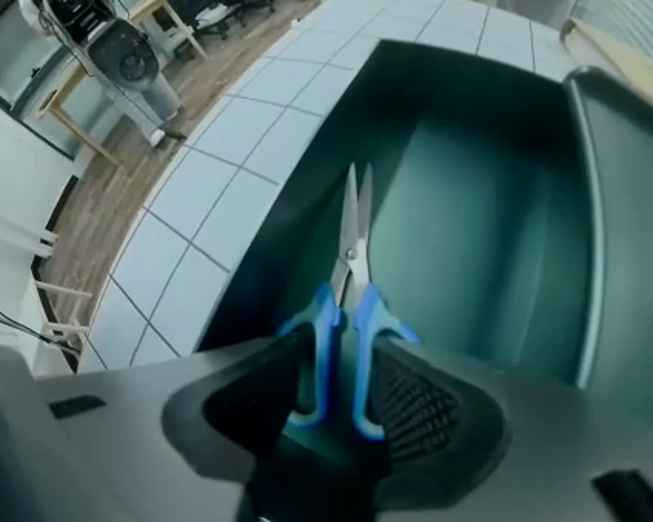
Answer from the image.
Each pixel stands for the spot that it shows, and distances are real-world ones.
The vector from the point at (274, 11) to the point at (253, 33) has a length of 1.7 feet.
The real-world distance between the point at (170, 240) and the point at (425, 20) is approximately 1.2 feet.
In the comparison between the point at (170, 240) and the point at (274, 11), the closer to the camera is the point at (170, 240).
Of the point at (242, 63) and the point at (228, 30), the one nearer the lens is the point at (242, 63).
In terms of distance to the camera, between the point at (225, 42) and the point at (425, 20) the larger belongs to the point at (225, 42).
The depth of the point at (253, 33) is 5.3 feet.
The point at (225, 42) and the point at (242, 63) sit about 2.1 feet from each other.
